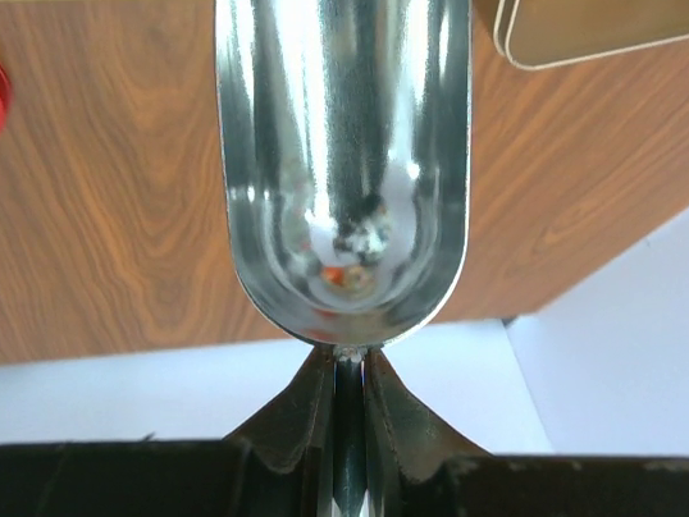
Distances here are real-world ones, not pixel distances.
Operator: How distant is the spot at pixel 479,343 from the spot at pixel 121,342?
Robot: 19.9 inches
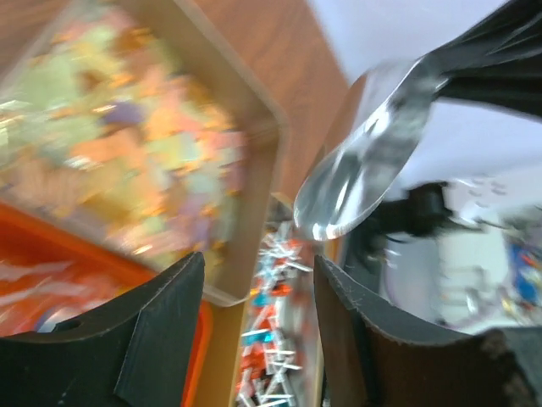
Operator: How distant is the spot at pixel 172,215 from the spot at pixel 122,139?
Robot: 2.6 inches
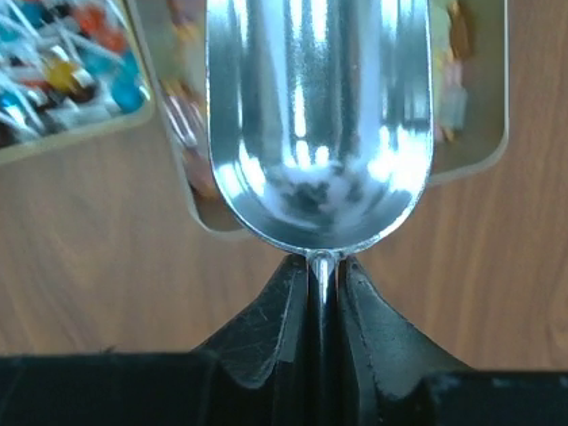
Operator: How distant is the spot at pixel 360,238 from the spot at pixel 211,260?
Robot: 9.6 inches
